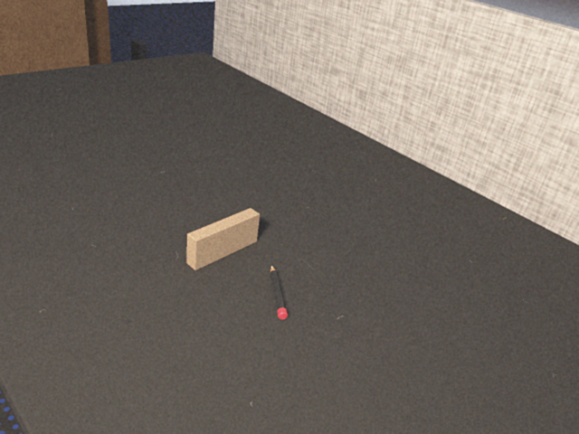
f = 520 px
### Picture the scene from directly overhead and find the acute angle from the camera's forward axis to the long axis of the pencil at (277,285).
~14 deg

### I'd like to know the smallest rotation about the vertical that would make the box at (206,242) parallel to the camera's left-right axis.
~45 deg

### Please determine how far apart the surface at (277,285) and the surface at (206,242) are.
~100 millimeters

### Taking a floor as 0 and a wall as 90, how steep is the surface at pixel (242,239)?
~90 deg

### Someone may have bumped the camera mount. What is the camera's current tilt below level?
~33 deg

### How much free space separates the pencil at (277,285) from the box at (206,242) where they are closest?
~55 millimeters

